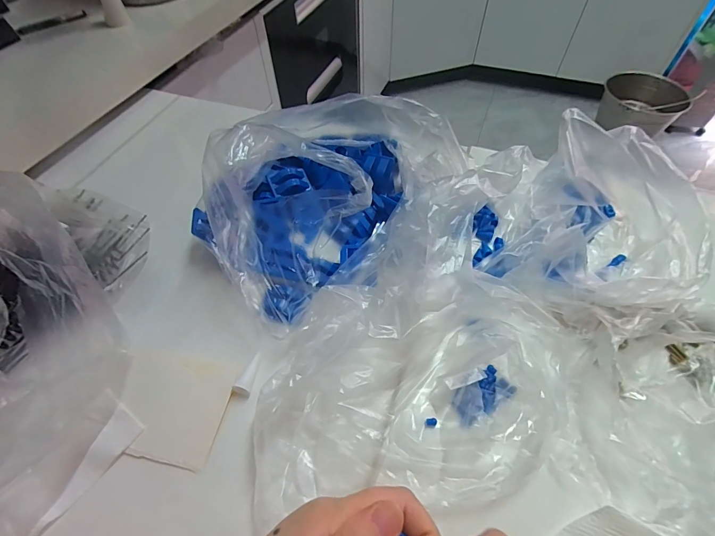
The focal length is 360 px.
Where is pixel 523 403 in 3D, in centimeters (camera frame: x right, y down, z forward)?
(12.7, 10.3, 27.5)

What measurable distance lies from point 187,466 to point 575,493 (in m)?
0.272

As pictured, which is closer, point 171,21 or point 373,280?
point 373,280

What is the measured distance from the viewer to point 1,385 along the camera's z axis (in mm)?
258

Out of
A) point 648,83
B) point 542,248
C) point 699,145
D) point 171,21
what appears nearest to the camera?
point 542,248

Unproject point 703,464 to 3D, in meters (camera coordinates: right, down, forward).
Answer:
(0.241, 0.137, 0.251)

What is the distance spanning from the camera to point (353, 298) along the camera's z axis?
27.8 cm

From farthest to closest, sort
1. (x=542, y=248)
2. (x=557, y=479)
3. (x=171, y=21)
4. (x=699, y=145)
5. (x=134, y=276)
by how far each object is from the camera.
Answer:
(x=699, y=145) → (x=171, y=21) → (x=134, y=276) → (x=542, y=248) → (x=557, y=479)

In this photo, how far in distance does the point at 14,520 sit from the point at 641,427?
44.4cm

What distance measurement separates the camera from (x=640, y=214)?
367 millimetres

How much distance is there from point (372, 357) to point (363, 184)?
0.137 m

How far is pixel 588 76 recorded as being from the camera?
5.520 ft

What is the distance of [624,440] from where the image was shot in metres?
0.245

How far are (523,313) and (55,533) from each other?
356mm

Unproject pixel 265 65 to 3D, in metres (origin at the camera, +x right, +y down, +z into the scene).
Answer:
(-0.214, -0.471, 0.838)

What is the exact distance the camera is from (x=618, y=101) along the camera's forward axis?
1390 millimetres

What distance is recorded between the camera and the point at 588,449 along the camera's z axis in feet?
0.843

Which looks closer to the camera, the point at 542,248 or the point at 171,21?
the point at 542,248

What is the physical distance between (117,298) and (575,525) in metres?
0.408

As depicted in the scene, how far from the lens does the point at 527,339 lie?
0.265 m

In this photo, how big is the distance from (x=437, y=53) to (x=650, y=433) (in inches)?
72.57

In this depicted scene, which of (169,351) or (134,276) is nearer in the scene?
(169,351)

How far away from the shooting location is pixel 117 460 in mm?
265
